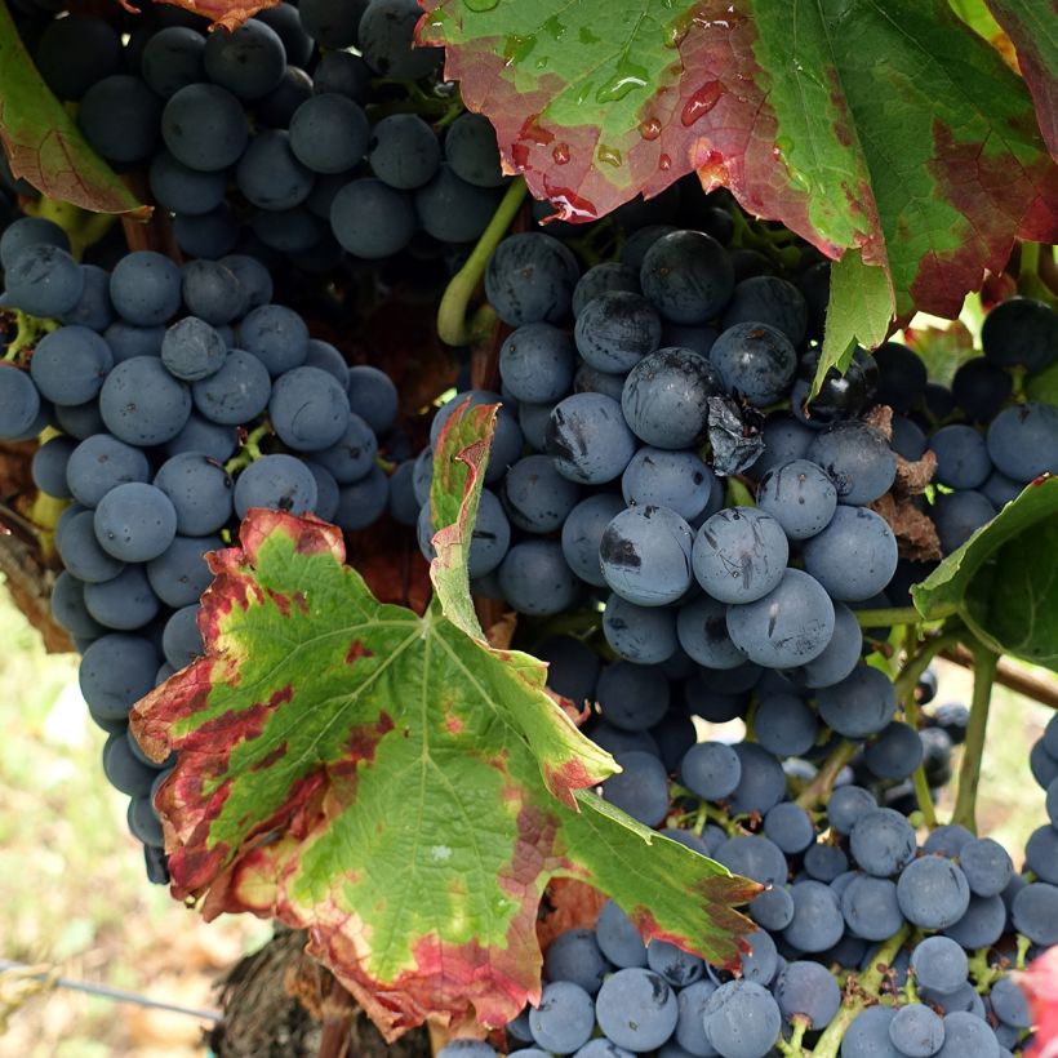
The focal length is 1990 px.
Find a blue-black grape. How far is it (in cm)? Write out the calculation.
Pixel: (785, 622)
Edge pixels: (736, 645), (830, 599)
Size in the image = √((830 − 736)² + (645 − 599)²) = 105 px
True size ≈ 1.5 cm
Depth = focal length × true size ÷ size in the image = 1990 × 1.5 ÷ 105 = 28.4 cm
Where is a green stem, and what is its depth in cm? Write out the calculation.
Pixel: (974, 737)
Edge pixels: (964, 826), (986, 647)
Size in the image = √((986 − 964)² + (826 − 647)²) = 180 px
True size ≈ 3.0 cm
Depth = focal length × true size ÷ size in the image = 1990 × 3.0 ÷ 180 = 33.2 cm
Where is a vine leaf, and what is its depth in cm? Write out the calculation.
Pixel: (395, 785)
Edge pixels: (204, 640), (730, 965)
Size in the image = √((730 − 204)² + (965 − 640)²) = 618 px
True size ≈ 9.3 cm
Depth = focal length × true size ÷ size in the image = 1990 × 9.3 ÷ 618 = 29.9 cm
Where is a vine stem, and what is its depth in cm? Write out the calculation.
Pixel: (912, 707)
Edge pixels: (912, 625), (930, 828)
Size in the image = √((930 − 912)² + (828 − 625)²) = 204 px
True size ≈ 3.4 cm
Depth = focal length × true size ÷ size in the image = 1990 × 3.4 ÷ 204 = 33.2 cm
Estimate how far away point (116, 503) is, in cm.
30.3
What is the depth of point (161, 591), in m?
0.31
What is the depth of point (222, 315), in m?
0.32
